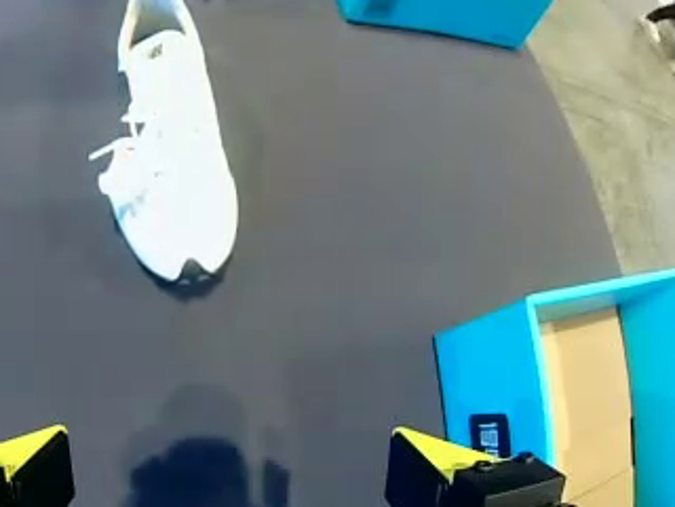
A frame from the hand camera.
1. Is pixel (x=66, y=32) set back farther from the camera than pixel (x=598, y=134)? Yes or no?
No
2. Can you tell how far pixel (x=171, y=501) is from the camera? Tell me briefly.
Somewhere near 30.1 cm.
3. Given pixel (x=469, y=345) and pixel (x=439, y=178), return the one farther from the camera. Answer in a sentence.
Pixel (x=439, y=178), it's more distant.
